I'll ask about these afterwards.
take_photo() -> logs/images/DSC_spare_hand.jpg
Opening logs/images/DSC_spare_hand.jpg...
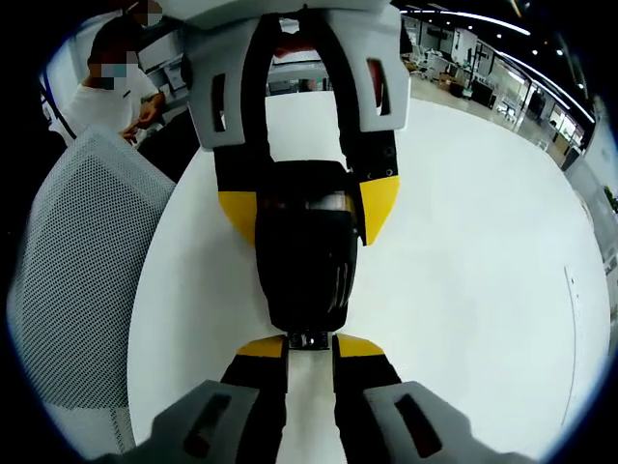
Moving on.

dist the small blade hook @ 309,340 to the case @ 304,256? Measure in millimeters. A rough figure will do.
Approximately 62mm
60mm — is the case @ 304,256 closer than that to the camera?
No
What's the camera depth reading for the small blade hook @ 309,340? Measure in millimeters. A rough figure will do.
Approximately 111mm
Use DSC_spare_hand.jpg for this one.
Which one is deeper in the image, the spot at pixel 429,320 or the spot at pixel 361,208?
The spot at pixel 429,320
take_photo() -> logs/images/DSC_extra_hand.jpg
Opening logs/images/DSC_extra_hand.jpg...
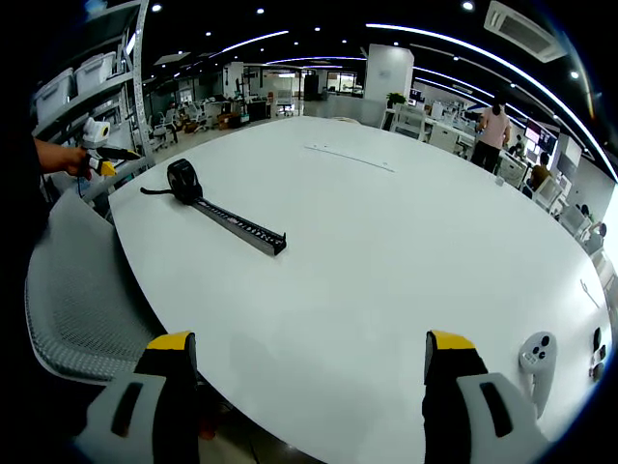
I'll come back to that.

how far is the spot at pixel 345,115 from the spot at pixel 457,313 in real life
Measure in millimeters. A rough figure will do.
Approximately 1304mm
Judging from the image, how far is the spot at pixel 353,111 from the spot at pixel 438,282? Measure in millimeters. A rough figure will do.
Approximately 1236mm
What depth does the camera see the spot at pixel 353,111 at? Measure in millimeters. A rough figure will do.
Approximately 1106mm
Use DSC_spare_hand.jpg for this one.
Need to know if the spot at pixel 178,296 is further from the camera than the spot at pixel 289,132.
No
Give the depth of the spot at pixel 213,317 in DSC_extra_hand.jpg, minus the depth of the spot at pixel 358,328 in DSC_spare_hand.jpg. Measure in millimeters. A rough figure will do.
74mm
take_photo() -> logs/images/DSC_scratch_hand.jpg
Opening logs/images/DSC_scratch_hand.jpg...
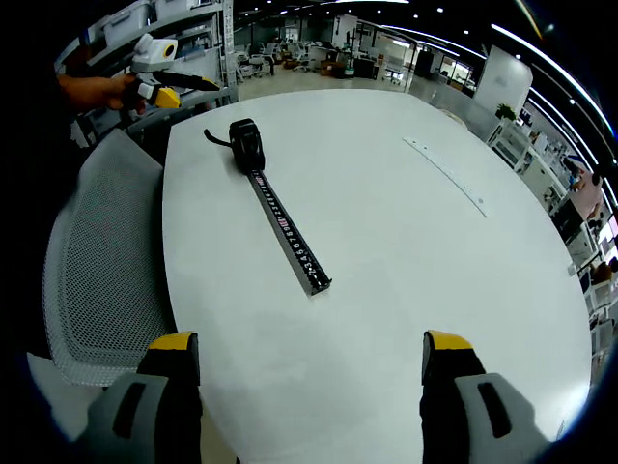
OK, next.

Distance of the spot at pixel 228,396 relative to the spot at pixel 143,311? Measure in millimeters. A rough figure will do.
Approximately 151mm
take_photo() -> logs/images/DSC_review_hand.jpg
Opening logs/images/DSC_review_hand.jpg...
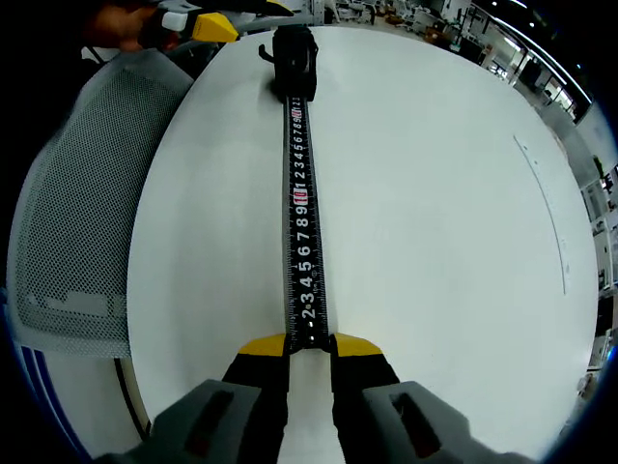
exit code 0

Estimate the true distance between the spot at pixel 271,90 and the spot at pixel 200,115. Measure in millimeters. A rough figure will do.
Approximately 97mm
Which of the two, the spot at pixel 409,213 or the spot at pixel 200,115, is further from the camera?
The spot at pixel 200,115
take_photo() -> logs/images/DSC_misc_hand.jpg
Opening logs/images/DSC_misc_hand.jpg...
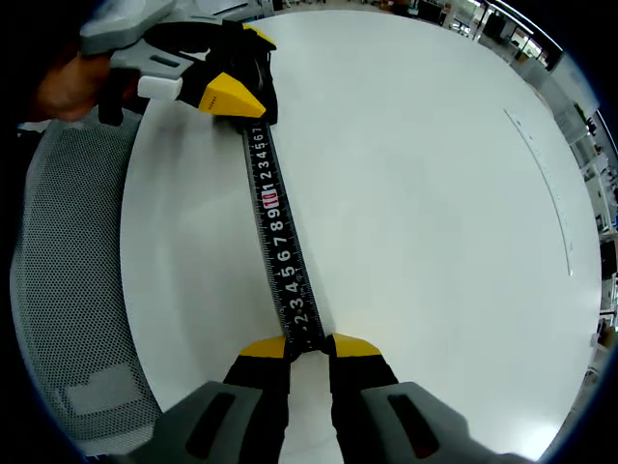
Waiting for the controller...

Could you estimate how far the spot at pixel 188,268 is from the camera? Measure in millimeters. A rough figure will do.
Approximately 138mm
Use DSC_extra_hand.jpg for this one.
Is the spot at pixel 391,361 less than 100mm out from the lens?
No
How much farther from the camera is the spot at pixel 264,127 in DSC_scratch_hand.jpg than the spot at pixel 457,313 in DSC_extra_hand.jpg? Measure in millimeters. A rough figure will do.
238mm
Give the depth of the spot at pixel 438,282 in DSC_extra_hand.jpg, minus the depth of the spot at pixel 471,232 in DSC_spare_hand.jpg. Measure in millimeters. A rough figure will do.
85mm
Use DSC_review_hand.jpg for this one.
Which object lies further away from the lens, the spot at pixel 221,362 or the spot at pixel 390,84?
The spot at pixel 390,84
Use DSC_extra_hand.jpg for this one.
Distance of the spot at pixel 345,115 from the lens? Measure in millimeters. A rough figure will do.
Approximately 1144mm
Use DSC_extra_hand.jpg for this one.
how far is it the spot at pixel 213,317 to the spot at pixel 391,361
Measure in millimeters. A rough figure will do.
Approximately 196mm
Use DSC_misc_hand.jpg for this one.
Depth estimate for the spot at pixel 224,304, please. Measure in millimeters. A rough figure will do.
Approximately 132mm
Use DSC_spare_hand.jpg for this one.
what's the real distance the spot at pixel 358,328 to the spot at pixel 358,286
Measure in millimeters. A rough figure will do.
Approximately 30mm
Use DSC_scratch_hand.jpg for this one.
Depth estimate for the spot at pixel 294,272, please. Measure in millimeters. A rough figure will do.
Approximately 244mm
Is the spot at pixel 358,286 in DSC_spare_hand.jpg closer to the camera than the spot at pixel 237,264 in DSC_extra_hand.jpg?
Yes
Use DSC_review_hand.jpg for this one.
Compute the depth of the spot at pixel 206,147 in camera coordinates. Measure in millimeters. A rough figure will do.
Approximately 178mm
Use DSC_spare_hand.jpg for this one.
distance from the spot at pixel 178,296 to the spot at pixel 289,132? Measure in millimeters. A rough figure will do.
Approximately 238mm
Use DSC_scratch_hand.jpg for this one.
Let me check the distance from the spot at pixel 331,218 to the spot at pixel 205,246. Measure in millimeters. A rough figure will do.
Approximately 184mm
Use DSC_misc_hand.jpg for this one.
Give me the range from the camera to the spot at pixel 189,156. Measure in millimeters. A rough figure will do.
Approximately 161mm
